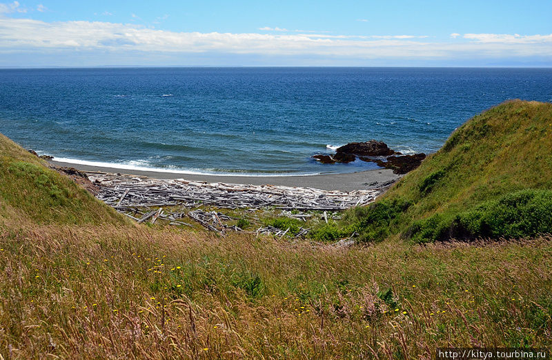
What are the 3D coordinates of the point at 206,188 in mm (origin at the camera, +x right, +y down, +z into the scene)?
(-5444, 677, 30047)

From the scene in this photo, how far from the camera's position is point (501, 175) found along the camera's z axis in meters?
16.9

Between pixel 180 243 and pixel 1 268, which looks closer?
pixel 1 268

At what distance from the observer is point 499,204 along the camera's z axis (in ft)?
46.0

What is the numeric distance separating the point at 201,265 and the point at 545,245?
8180 millimetres

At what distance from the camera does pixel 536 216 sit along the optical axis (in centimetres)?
1251

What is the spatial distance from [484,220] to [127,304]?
12751mm

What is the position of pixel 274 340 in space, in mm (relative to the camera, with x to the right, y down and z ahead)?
(-18, 1706, 4070)

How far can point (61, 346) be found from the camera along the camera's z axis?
3.59 m

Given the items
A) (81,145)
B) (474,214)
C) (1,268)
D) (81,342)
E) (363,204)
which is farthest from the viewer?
(81,145)

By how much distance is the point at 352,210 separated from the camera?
23.5 m

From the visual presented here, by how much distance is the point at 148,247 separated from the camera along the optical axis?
309 inches

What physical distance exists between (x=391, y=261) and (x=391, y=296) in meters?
3.02

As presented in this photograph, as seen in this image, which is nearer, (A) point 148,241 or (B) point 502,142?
(A) point 148,241

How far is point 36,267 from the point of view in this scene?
5.79 metres

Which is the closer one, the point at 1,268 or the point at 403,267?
the point at 1,268

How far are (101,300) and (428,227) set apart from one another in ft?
44.4

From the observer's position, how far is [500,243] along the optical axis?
1098cm

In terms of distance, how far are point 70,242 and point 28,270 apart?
1.98m

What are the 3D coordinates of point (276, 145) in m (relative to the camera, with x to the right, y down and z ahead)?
(0.05, -4.96, 54.53)

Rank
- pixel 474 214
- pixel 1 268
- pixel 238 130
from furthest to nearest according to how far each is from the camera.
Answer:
pixel 238 130
pixel 474 214
pixel 1 268

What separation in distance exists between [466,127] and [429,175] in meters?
4.62

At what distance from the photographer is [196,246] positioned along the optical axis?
28.2 ft
